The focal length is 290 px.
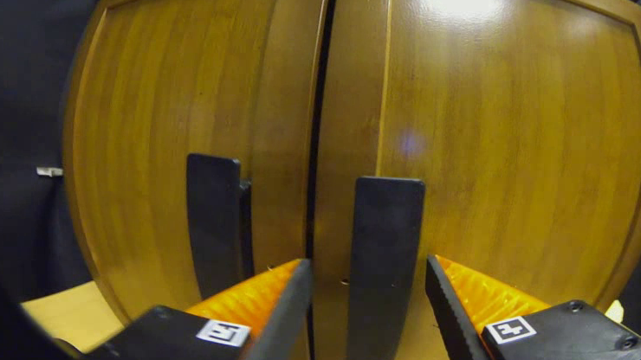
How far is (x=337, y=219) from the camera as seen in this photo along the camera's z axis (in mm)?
152

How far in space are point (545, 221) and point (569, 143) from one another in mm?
58

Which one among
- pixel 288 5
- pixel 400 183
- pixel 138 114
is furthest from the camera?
pixel 138 114

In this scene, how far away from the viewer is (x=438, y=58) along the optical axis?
126 millimetres

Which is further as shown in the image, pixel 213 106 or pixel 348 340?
pixel 213 106

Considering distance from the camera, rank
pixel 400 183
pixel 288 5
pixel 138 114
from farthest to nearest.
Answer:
pixel 138 114, pixel 288 5, pixel 400 183

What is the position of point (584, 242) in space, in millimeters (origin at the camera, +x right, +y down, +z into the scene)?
(176, 62, 124)

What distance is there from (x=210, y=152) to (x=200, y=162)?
0.143 feet

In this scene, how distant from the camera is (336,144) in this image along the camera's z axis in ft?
0.479

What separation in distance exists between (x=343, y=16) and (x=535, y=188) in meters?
0.162

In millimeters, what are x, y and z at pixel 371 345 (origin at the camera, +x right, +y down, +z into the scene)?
(23, 109, 131)

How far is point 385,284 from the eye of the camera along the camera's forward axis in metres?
0.123

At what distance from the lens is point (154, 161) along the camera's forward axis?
0.175m

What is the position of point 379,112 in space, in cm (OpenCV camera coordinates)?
(3.1, -4.0, 13.8)

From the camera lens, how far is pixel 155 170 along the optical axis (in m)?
0.176

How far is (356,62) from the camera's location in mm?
135

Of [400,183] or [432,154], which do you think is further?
[432,154]

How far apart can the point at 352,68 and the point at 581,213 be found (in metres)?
0.182

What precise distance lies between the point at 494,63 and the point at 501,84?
1.4 centimetres

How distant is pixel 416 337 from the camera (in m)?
0.157

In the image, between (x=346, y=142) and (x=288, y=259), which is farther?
(x=288, y=259)

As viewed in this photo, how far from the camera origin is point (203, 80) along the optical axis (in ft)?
0.517

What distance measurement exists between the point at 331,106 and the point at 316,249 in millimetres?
92
